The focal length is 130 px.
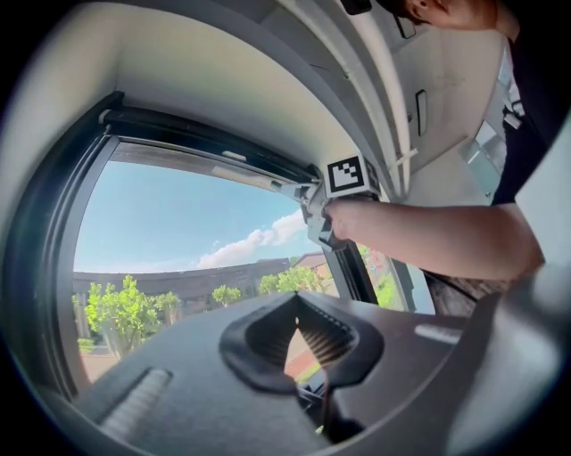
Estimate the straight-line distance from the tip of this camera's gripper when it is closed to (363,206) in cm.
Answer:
14.6

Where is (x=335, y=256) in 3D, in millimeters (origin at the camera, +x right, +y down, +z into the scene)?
(185, 130, 545)

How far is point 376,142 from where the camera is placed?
943 mm

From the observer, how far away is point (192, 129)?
0.876 ft

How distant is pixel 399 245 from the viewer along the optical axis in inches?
5.87

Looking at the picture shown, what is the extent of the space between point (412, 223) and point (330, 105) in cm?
81.1

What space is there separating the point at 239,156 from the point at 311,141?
1.198 feet

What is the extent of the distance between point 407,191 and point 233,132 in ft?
10.423

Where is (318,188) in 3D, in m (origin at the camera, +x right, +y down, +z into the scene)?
(0.046, -0.062, 0.214)

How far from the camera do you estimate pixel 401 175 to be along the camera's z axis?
164.6 cm

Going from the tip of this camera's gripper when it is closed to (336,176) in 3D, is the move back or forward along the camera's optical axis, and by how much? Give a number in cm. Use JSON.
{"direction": "forward", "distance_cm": 8.3}

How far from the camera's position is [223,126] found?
38.8 cm

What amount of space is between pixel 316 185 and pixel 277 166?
1.065 ft

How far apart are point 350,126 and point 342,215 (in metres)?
0.915

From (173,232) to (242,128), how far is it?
43.0cm

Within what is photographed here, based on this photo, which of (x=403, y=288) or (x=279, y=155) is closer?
(x=279, y=155)

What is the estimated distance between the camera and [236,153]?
1.209 feet

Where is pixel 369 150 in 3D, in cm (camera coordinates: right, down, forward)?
(70.1, -68.2, 100.6)

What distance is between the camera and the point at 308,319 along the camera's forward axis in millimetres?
89

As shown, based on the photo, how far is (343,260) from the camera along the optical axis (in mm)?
520

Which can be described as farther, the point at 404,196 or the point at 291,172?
the point at 404,196

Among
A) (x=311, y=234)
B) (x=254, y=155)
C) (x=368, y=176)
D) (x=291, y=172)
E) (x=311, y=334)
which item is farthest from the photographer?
(x=291, y=172)

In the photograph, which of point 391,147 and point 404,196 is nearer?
point 391,147

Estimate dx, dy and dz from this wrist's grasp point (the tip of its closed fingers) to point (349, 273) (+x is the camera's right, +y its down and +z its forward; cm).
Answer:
(22.6, 13.9, 39.0)

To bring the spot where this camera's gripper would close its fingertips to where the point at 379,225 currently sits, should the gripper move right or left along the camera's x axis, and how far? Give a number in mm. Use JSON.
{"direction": "right", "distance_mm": 112}

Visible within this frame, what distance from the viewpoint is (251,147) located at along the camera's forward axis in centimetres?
40.1

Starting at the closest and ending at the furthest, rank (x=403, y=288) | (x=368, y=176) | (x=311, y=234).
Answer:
(x=368, y=176) < (x=311, y=234) < (x=403, y=288)
